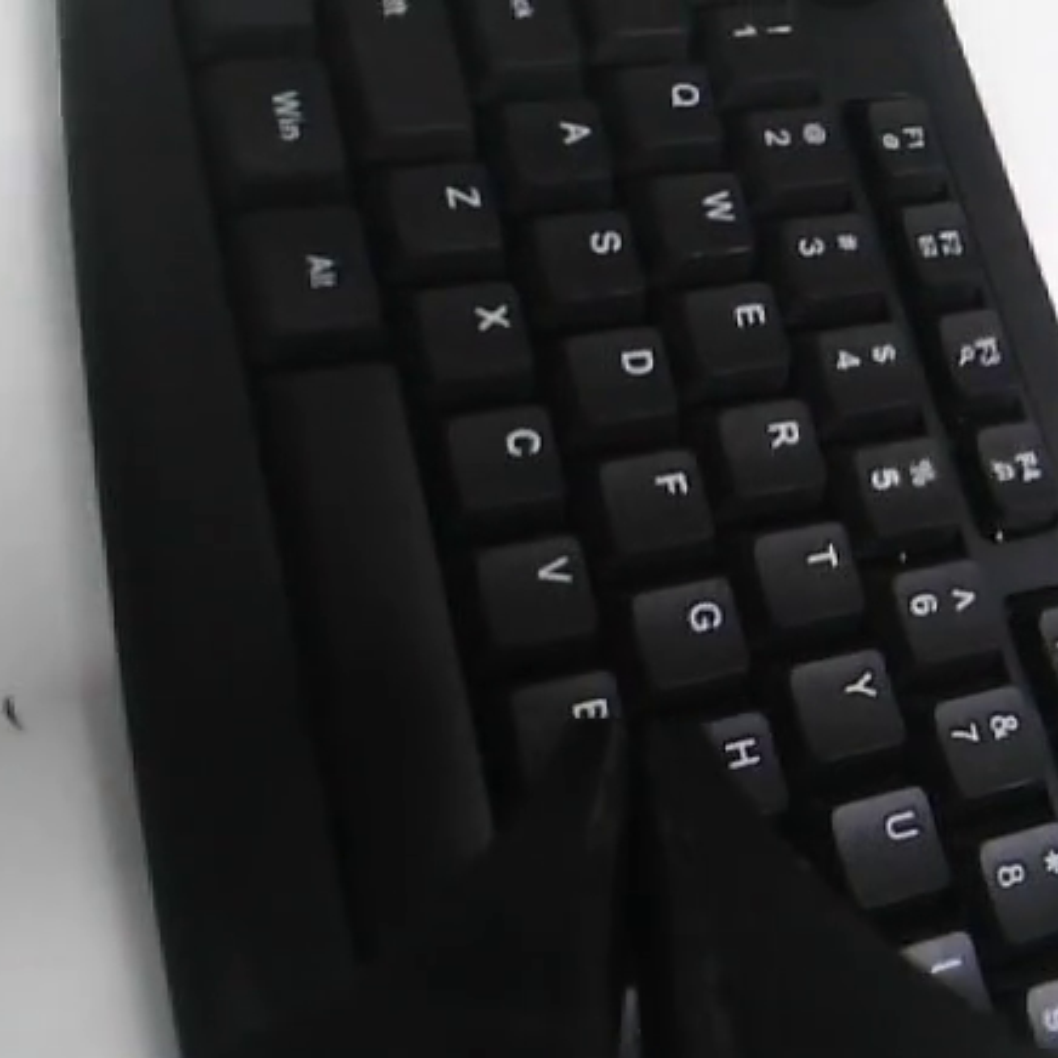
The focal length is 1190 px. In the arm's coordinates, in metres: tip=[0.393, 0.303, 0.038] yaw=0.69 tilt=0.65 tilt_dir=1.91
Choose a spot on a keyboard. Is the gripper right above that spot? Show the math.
Keyboard: pixel (569, 357)
Where the gripper would land: (563, 862)
Gap right in the picture ≈ -0.001 m
Gap up in the picture ≈ 0.068 m
Picture right, in the arm's axes = (cos(yaw), sin(yaw)) = (cos(0.69), sin(0.69)) = (0.771, 0.637)
Picture up, in the arm's axes = (-sin(yaw), cos(yaw)) = (-0.637, 0.771)
Move = gap right × picture right + gap up × picture up = -0.001 × (0.771, 0.637) + 0.068 × (-0.637, 0.771) = (-0.044, 0.052) m
New position = tip + move = (0.393, 0.303) + (-0.044, 0.052) = (0.349, 0.355) m
Distance to move = √((-0.044)² + 0.052²) = 0.068 m
Lined up (within 0.02 m)? 0.068 ≥ 0.02, so no
